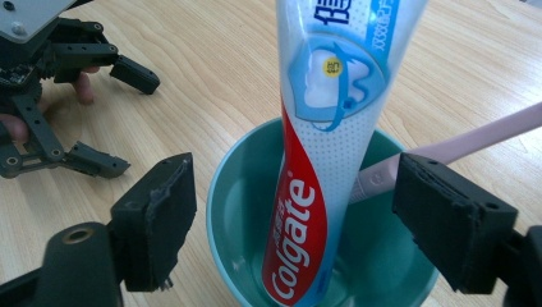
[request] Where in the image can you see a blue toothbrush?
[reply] I can't find the blue toothbrush in this picture.
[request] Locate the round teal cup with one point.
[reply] (247, 192)
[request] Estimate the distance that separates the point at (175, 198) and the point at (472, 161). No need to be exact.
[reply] ~240 millimeters.
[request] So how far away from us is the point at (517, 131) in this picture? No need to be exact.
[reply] ~81 millimeters.
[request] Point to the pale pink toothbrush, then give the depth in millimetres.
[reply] (448, 145), 89 millimeters
